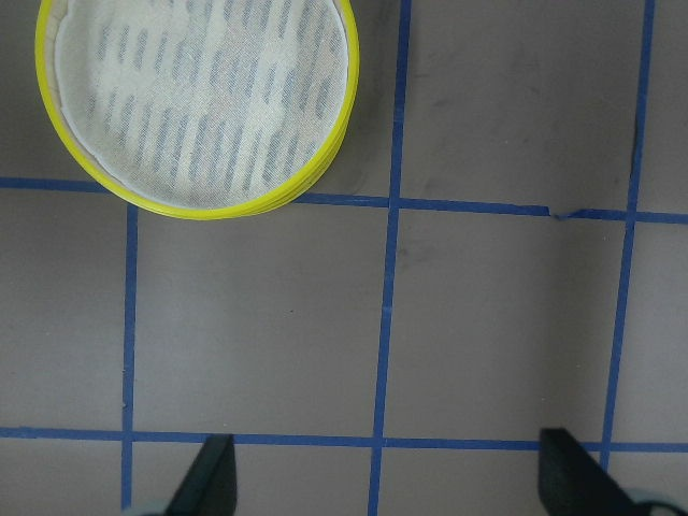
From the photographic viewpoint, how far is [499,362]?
498 mm

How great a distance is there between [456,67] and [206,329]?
34.1 centimetres

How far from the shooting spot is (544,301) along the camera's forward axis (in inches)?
19.46

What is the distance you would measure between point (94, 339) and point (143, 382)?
62 millimetres

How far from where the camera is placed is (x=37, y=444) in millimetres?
480

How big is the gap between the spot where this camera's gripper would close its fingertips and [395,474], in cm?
38.0

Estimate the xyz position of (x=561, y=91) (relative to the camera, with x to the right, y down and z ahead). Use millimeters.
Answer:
(205, -158, 475)

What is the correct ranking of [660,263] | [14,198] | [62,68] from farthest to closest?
1. [660,263]
2. [14,198]
3. [62,68]

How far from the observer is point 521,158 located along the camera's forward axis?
0.479 metres

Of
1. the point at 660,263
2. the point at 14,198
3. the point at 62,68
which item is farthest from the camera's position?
the point at 660,263

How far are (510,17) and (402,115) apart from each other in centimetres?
13.5

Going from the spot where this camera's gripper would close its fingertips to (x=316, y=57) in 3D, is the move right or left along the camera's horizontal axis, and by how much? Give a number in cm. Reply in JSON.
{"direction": "left", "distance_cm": 3.4}

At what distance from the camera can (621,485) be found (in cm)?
51.8

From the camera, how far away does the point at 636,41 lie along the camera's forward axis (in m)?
0.474

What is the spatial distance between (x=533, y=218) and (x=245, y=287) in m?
0.286

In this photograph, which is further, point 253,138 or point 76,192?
point 76,192

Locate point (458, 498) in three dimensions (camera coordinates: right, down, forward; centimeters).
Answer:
(11.4, 24.5, 50.9)

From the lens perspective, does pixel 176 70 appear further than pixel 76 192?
No

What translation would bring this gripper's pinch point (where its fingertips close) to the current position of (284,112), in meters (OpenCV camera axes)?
(-0.059, -0.168, 0.219)

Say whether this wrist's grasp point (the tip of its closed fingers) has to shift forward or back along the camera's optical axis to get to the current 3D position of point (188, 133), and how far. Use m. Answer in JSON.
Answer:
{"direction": "forward", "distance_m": 0.216}

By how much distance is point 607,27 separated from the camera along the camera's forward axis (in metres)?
0.471

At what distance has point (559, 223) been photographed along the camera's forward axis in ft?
1.599

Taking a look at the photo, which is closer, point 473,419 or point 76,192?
point 76,192

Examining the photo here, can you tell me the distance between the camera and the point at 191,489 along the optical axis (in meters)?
0.114

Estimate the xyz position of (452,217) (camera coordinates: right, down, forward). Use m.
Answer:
(0.102, -0.039, 0.481)

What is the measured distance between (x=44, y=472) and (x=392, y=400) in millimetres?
346

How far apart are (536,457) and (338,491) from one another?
20.5 cm
